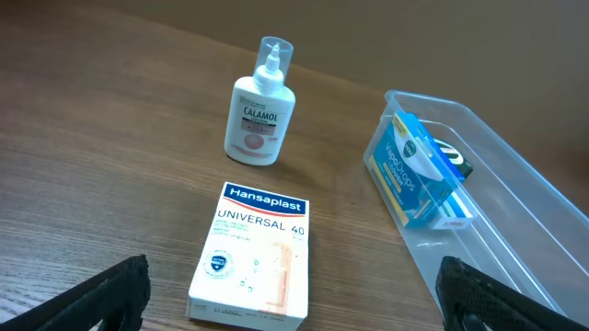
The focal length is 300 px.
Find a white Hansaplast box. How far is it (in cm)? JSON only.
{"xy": [253, 253], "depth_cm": 22.4}
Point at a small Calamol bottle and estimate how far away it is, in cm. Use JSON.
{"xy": [255, 114], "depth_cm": 29.8}
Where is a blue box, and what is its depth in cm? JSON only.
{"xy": [414, 170], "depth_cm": 31.9}
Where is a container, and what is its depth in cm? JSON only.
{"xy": [515, 197], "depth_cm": 31.9}
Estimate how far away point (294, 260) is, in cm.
23.0
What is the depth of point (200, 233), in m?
0.27
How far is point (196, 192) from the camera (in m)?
0.30
